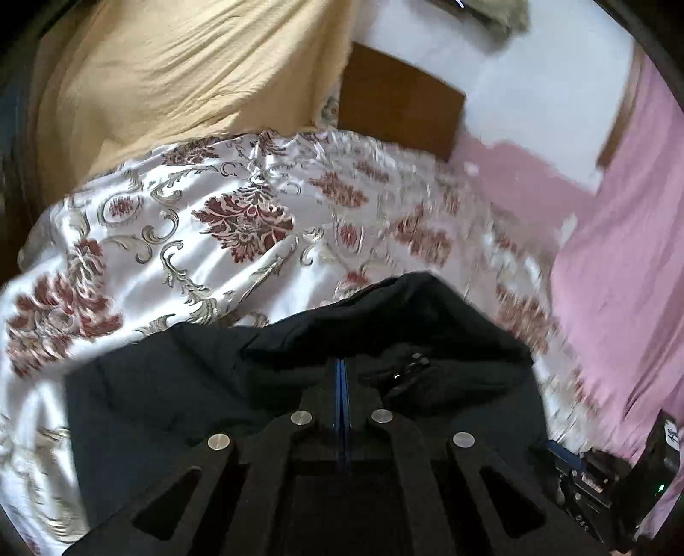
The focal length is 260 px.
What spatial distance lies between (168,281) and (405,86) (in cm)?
136.2

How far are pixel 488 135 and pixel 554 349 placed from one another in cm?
120.6

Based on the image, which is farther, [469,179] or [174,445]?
[469,179]

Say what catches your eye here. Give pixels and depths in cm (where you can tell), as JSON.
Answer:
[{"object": "pink wall", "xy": [523, 173], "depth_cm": 86.2}, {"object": "large black hooded jacket", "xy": [180, 385], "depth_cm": 15.8}, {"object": "brown headboard", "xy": [398, 99], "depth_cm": 100.8}, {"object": "beige sheet", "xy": [180, 73]}]

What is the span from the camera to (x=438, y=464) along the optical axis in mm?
61

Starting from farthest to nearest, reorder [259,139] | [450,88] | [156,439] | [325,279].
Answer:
[450,88] → [259,139] → [325,279] → [156,439]

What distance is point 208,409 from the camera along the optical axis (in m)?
0.154

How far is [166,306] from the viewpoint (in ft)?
0.746

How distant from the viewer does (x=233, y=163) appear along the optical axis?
478 millimetres

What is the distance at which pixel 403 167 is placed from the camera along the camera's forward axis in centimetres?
93.1

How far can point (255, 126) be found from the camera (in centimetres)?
68.6

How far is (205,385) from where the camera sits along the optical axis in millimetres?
166

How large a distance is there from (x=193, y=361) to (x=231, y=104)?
72.7 cm

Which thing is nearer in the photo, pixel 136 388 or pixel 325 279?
pixel 136 388

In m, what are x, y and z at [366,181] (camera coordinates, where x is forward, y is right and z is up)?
(0.721, 0.084, 0.343)

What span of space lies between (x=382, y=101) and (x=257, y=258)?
1179 millimetres

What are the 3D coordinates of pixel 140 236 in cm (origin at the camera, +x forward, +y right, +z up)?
(25.8, -24.9, 7.7)

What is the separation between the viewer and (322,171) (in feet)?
2.127
